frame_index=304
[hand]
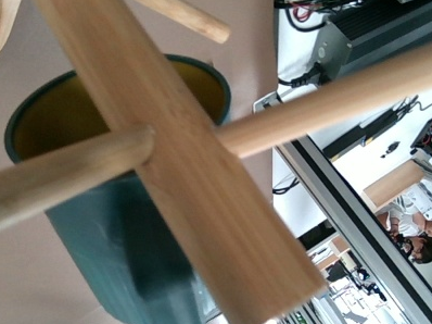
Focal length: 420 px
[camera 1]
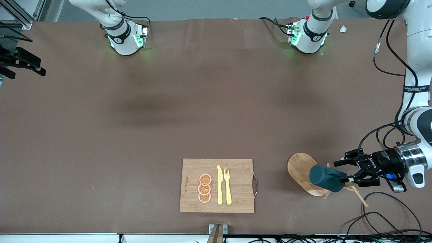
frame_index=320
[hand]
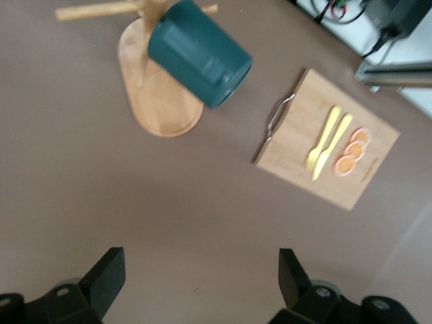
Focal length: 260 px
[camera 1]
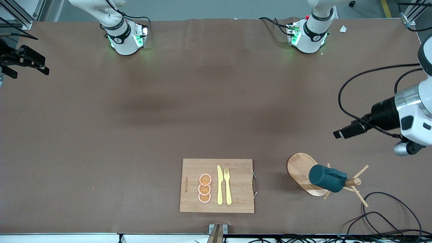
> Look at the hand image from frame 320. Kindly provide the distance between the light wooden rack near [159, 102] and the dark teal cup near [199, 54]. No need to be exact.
roughly 25 cm
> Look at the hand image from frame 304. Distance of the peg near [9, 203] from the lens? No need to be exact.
It's roughly 7 cm from the lens.
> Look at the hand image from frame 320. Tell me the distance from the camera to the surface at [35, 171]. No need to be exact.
49 cm, roughly.
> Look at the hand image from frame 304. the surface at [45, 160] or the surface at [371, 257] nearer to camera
The surface at [45, 160] sits closer.
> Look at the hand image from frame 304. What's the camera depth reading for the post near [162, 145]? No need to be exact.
The post near [162, 145] sits about 10 cm away.
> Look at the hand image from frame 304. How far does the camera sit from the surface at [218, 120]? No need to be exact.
Maybe 15 cm.
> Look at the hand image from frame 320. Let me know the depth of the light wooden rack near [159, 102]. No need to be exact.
Approximately 50 cm.
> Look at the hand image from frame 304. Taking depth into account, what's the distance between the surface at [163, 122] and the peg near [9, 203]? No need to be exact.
It comes to 4 cm.
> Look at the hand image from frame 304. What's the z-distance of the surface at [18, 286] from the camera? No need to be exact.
Approximately 68 cm.
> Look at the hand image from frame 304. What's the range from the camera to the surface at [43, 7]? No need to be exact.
13 cm or so.
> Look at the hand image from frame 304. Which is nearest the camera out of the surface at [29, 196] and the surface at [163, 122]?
the surface at [29, 196]
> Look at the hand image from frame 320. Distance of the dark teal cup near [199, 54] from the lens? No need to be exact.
27 cm or so.
